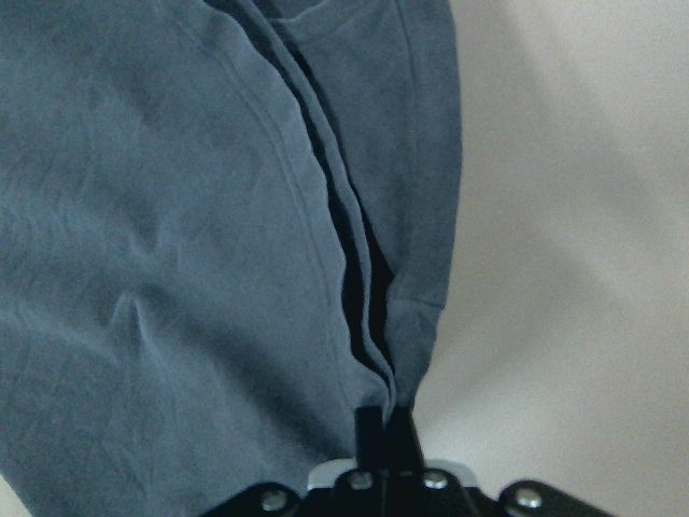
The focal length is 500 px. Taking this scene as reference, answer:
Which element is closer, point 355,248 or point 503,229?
point 355,248

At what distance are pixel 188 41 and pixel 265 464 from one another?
0.171 metres

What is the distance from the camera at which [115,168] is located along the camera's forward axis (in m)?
0.219

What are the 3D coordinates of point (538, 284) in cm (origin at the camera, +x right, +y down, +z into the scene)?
(8.2, 1.2, 21.2)

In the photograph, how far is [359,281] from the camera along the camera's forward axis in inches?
6.95

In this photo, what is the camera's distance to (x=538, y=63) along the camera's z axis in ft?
0.681

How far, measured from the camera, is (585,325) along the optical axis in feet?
0.686

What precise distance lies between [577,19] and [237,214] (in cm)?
16.1

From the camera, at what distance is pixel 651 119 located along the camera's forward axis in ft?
0.652

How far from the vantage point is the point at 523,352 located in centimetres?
21.6

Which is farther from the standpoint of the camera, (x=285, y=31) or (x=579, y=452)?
(x=579, y=452)

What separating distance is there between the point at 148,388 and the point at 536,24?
233 millimetres

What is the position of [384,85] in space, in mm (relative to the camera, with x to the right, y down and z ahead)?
(14, -63, 184)

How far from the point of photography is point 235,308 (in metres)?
0.203

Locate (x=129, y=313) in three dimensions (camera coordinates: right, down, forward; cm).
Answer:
(-9.8, 2.6, 22.6)

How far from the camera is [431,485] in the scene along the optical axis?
10.5 cm

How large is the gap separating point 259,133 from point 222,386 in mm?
102

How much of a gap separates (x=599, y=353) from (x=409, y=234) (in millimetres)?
101

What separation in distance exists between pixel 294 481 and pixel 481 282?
0.111 meters

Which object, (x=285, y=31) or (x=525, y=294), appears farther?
(x=525, y=294)

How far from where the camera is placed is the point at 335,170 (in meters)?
0.184
